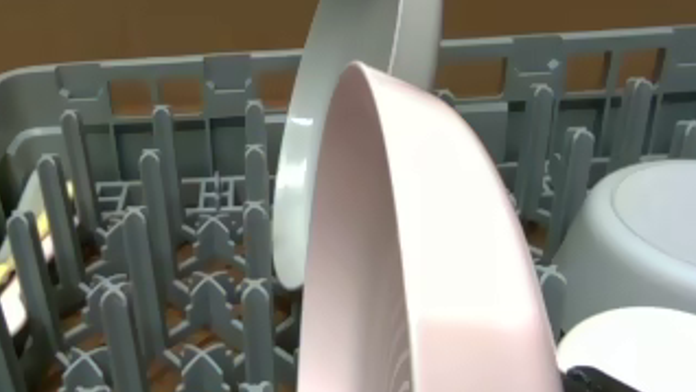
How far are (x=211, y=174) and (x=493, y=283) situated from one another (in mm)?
399

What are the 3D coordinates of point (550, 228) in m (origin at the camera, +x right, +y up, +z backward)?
(0.108, -0.017, -0.420)

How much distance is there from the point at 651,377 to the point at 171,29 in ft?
1.622

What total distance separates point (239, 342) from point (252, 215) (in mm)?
79

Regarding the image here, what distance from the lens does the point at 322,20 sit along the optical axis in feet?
1.309

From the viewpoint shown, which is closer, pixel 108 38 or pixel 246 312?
pixel 246 312

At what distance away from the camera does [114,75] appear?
16.43 inches

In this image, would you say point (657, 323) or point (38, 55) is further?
point (38, 55)

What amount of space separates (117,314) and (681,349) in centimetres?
17.7

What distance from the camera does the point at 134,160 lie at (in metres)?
0.452

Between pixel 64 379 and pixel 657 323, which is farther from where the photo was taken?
pixel 64 379

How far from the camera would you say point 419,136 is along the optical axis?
108 millimetres

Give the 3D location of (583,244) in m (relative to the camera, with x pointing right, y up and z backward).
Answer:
(0.090, -0.018, -0.305)

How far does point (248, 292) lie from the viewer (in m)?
0.263

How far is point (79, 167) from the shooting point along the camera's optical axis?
0.410 metres

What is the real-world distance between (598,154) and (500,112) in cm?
7.4

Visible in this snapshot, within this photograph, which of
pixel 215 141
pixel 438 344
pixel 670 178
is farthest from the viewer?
pixel 215 141

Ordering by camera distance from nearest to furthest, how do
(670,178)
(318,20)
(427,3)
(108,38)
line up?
(427,3) → (670,178) → (318,20) → (108,38)

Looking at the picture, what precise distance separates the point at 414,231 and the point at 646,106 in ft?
1.349

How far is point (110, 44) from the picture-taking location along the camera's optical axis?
594mm

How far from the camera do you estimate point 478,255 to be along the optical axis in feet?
0.301

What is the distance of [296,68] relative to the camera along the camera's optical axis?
1.444 feet

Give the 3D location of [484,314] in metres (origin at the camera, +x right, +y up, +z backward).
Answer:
(0.015, -0.013, -0.086)
